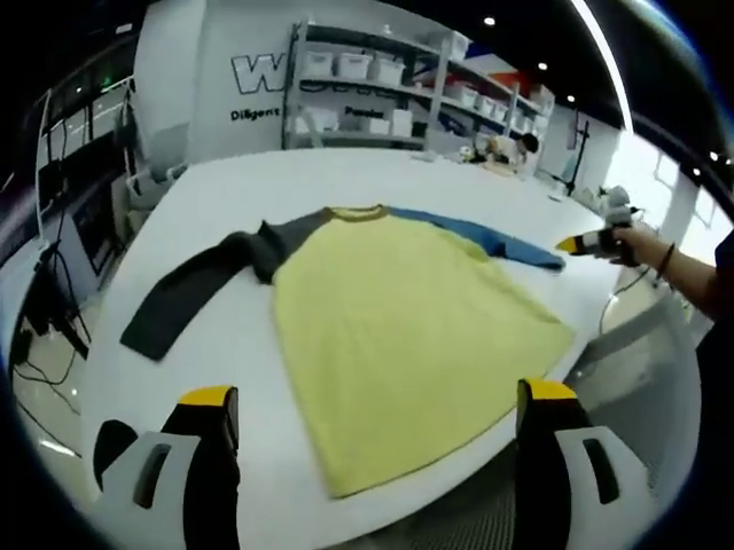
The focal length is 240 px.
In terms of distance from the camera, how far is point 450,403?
191mm

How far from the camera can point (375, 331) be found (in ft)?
0.819

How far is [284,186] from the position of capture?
0.561 meters

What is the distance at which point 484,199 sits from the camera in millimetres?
690

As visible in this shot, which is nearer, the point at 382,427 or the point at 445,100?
the point at 382,427

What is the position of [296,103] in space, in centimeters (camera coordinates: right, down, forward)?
(-63.1, -142.3, 159.3)

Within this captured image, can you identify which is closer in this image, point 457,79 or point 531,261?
point 531,261

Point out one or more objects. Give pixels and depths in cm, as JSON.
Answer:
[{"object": "white table", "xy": [218, 183], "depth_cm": 56.7}]

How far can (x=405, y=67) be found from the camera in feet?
7.276

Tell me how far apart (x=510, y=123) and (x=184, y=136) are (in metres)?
4.089

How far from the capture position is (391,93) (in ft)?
7.918

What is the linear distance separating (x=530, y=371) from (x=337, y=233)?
0.346 meters

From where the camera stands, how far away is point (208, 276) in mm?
276

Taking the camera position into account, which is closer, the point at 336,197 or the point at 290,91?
the point at 336,197

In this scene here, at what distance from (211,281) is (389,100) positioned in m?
3.125

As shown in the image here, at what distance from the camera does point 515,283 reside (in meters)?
0.352

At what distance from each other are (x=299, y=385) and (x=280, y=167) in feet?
2.359

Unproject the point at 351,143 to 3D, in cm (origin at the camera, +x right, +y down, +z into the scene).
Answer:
(-23.5, -148.0, 247.3)
